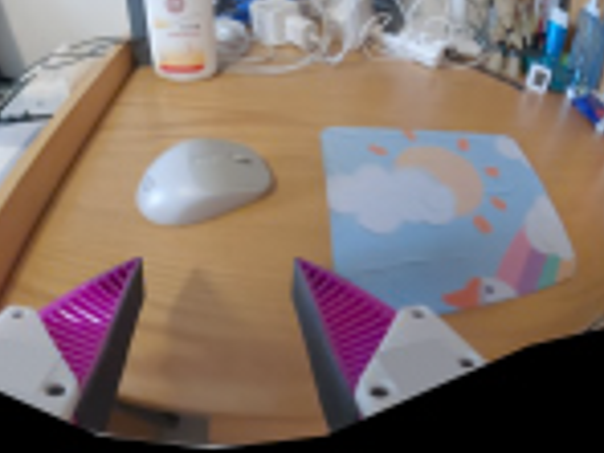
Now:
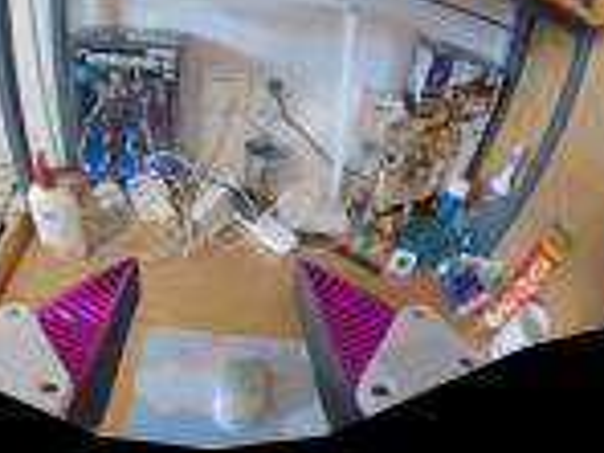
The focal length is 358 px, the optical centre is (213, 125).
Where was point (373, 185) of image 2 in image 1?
[494, 3]
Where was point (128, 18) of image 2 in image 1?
out of view
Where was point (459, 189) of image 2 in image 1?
[561, 18]
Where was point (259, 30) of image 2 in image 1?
out of view
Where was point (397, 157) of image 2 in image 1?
out of view
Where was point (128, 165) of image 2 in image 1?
out of view
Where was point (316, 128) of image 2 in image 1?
out of view
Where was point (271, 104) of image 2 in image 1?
out of view
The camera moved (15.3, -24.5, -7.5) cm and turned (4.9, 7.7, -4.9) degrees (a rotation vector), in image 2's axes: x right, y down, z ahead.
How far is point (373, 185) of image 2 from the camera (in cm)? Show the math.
Same point in image 1: (494, 3)
Lens distortion: too large to triangulate
Depth ≈ 60.6 cm
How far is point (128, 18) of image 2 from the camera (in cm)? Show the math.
Same point in image 1: out of view, so can't triangulate
Depth ≈ 59.9 cm
